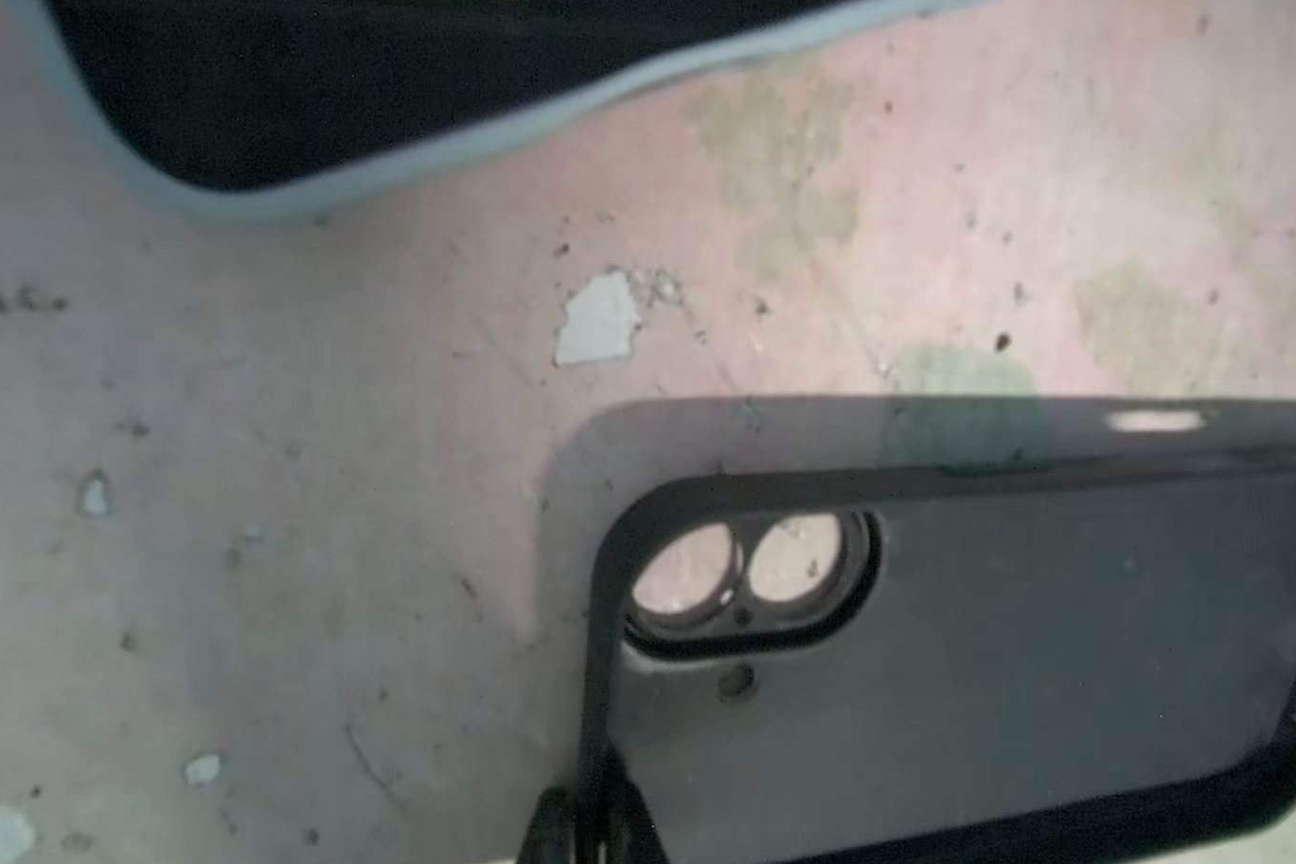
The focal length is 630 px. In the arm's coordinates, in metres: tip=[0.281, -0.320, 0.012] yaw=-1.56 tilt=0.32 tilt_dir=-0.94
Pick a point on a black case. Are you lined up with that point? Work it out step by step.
Black case: pixel (1028, 661)
Where the gripper would land: (573, 799)
Offset right in the image ≈ 0.080 m
Offset up in the image ≈ 0.010 m
Image right, in the arm's axes = (cos(yaw), sin(yaw)) = (cos(-1.56), sin(-1.56)) = (0.011, -1.000)
Image up, in the arm's axes = (-sin(yaw), cos(yaw)) = (1.000, 0.011)
Move = offset right × image right + offset up × image up = 0.080 × (0.011, -1.000) + 0.010 × (1.000, 0.011) = (0.011, -0.080) m
Target = tip + move = (0.281, -0.320) + (0.011, -0.080) = (0.292, -0.400) m
Length of the move = √(0.011² + (-0.080)²) = 0.081 m
Lined up (within 0.02 m)? 0.081 ≥ 0.02, so no
